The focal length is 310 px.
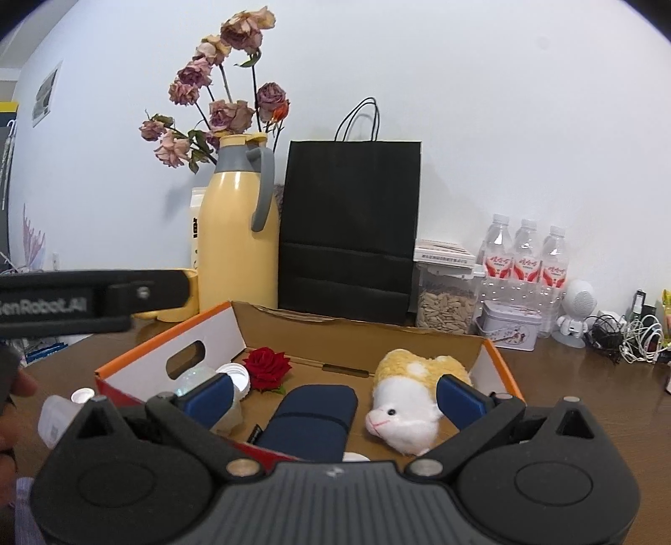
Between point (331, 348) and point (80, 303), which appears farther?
point (331, 348)

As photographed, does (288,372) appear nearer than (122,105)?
Yes

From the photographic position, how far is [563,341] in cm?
50.9

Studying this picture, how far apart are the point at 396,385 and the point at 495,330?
305 mm

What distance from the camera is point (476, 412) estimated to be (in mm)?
98

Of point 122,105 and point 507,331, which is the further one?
point 122,105

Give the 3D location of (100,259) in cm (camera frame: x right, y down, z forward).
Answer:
(-89.9, -16.4, 93.1)

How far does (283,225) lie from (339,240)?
115 mm

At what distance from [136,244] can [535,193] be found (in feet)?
3.617

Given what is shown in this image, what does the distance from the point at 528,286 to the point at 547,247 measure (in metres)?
0.094

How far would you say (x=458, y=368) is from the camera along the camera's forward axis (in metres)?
0.299

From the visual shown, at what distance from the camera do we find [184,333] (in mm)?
301

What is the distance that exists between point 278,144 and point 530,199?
559 mm

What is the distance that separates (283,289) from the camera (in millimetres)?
598

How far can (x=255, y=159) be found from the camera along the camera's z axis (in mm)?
428

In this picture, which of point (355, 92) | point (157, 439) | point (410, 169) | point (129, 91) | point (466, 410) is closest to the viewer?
point (157, 439)

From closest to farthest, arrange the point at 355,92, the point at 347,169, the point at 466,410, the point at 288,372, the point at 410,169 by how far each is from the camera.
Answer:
1. the point at 466,410
2. the point at 288,372
3. the point at 410,169
4. the point at 347,169
5. the point at 355,92

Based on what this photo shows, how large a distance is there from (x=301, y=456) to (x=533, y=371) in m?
0.386

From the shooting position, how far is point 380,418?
23.6cm

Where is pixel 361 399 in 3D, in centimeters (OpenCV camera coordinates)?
(2.7, 10.4, 32.6)

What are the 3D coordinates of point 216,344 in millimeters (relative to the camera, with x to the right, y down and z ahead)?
(-143, 50, 351)

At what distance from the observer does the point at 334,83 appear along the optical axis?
56.5cm

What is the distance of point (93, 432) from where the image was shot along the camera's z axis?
62 millimetres
